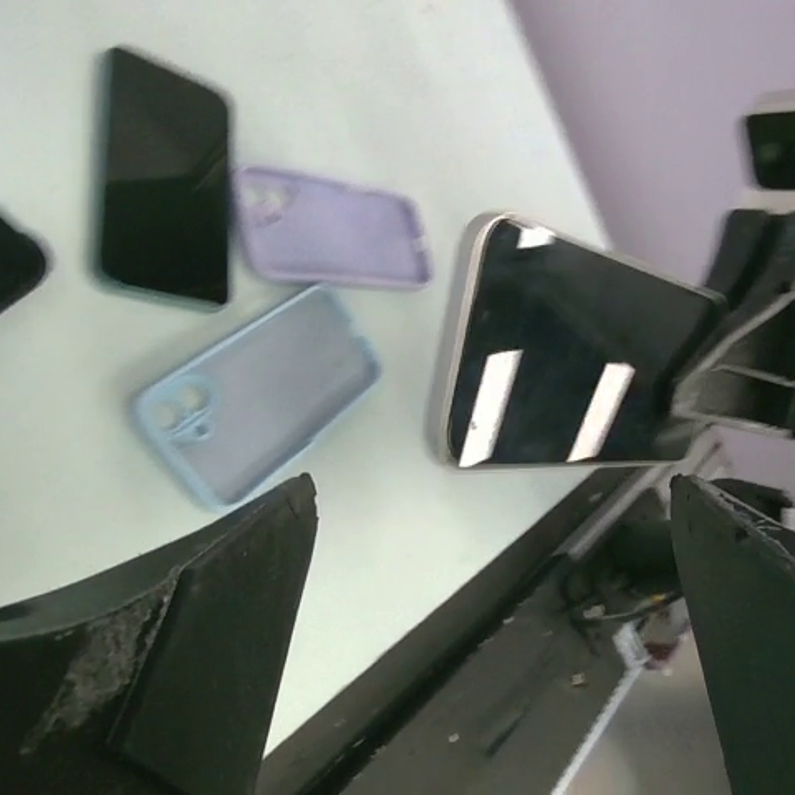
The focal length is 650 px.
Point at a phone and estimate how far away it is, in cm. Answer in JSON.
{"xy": [166, 148], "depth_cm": 35.5}
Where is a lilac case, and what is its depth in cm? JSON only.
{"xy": [310, 231], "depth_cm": 42.4}
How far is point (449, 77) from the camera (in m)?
0.59
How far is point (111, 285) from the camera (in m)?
0.32
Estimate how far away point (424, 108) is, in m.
0.55
